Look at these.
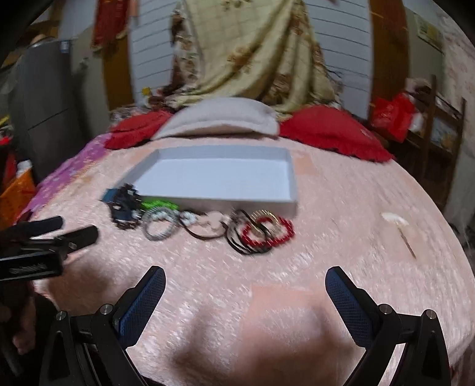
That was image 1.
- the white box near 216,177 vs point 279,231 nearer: point 279,231
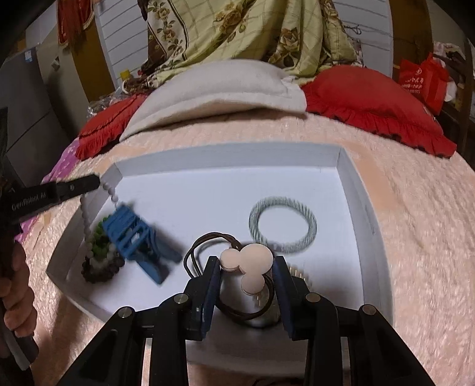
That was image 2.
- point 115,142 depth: 44 centimetres
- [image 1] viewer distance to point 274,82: 95 centimetres
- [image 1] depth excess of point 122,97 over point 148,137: 62 centimetres
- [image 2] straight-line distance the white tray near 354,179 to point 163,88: 44 centimetres
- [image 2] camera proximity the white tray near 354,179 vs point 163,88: the white tray near 354,179
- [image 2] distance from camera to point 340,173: 19 centimetres
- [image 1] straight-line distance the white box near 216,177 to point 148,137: 41 centimetres
